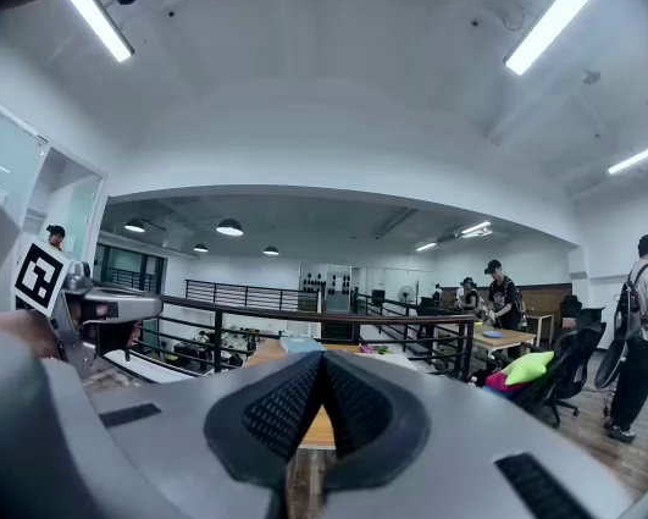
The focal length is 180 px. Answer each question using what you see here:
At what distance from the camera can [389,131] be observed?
1780mm

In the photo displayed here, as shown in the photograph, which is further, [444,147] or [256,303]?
[256,303]

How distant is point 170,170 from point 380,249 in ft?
21.320

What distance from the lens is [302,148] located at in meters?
1.678

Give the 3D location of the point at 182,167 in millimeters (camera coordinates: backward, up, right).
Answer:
(-1622, 1005, -1561)

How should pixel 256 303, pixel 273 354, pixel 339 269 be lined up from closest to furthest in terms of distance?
pixel 273 354
pixel 256 303
pixel 339 269

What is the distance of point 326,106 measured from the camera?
1.755 metres

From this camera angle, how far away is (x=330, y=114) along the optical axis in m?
1.751

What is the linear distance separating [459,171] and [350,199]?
55.12 inches

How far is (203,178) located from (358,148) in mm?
1623

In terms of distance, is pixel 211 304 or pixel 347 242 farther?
pixel 347 242

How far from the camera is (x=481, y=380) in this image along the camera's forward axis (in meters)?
0.911

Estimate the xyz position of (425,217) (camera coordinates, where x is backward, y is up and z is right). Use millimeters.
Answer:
(-4818, 1192, 2902)

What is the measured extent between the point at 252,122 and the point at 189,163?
814mm

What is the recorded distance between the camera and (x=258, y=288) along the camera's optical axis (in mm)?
6713

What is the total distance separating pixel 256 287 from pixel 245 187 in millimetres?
5618

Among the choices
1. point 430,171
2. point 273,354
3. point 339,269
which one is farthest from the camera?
point 339,269

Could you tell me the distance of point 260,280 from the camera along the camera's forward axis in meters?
6.831

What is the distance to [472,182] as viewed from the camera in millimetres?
1748

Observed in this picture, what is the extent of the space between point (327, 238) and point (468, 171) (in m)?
5.286

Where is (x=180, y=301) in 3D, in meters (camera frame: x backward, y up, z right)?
(-1.506, -0.401, -1.393)

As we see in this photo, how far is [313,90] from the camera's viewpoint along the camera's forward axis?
1751 millimetres

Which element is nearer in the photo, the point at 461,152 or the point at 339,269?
the point at 461,152
